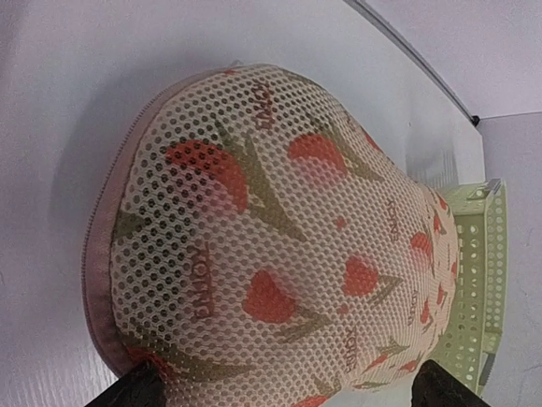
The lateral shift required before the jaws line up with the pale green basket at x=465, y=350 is 20.9 centimetres right.
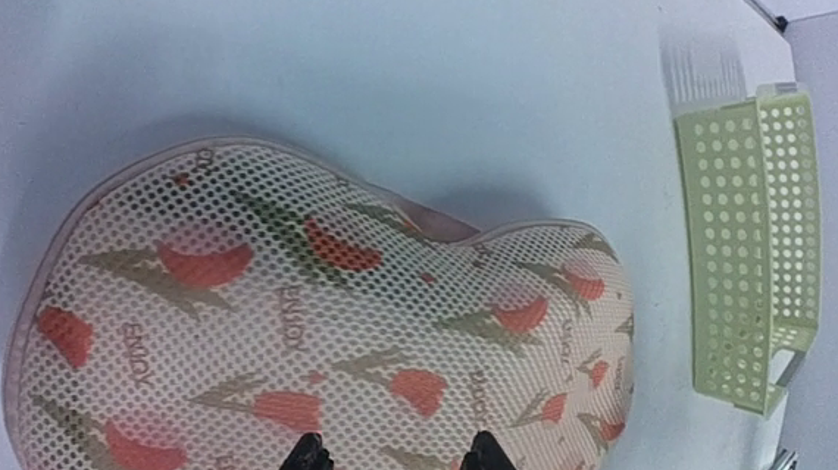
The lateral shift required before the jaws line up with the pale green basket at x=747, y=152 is 26.8 centimetres right.
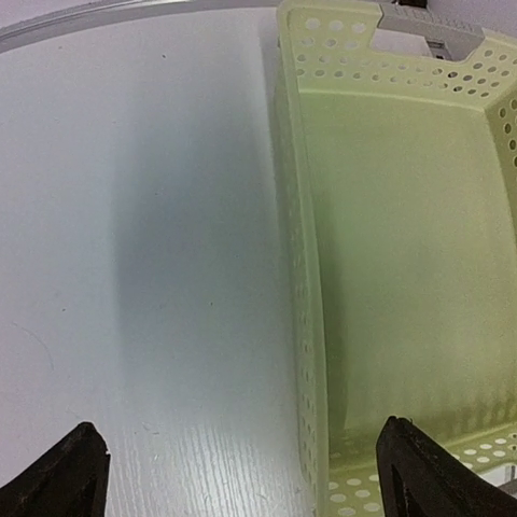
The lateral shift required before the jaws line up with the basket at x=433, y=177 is 14.2 centimetres right.
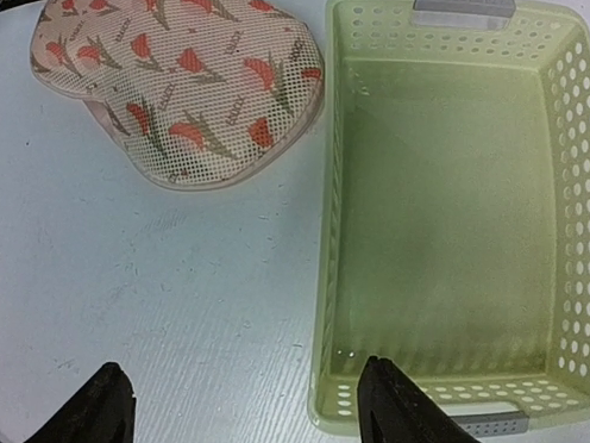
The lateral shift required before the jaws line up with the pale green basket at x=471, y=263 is 17.7 centimetres right.
